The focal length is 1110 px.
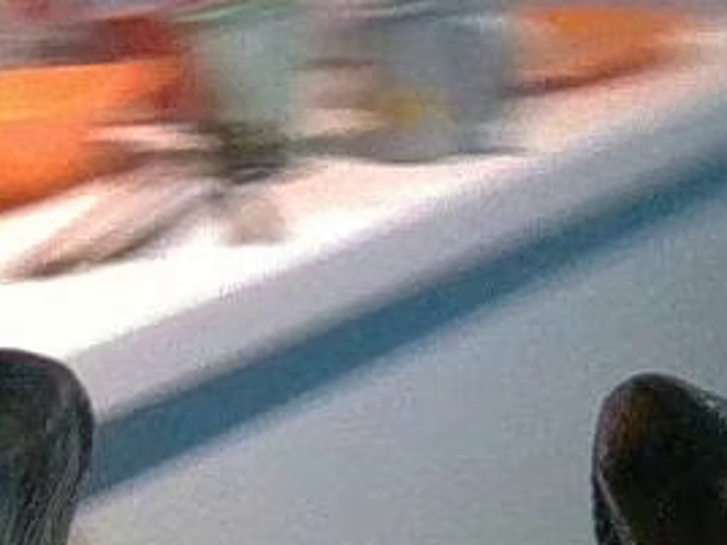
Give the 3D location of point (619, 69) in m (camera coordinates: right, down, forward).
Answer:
(0.155, -0.123, 0.698)

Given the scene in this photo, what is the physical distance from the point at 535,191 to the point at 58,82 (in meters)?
0.356

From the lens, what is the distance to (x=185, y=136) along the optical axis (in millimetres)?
759

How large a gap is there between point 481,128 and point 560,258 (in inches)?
3.27

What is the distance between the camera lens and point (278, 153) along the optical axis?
2.028 feet

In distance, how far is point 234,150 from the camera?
0.621 m

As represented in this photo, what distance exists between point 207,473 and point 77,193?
22.4 cm

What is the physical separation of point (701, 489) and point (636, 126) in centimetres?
53.9

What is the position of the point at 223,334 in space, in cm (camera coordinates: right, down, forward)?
(-5.9, 2.7, 46.4)

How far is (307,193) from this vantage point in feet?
1.844

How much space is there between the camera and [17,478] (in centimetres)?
7.7

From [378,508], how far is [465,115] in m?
0.205

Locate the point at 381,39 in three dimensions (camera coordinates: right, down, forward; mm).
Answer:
(8, -116, 561)

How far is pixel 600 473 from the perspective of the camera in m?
0.106

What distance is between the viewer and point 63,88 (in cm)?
74.0

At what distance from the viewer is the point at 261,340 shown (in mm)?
477

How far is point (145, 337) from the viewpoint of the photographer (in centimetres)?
44.0

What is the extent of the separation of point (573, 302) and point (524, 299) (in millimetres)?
38
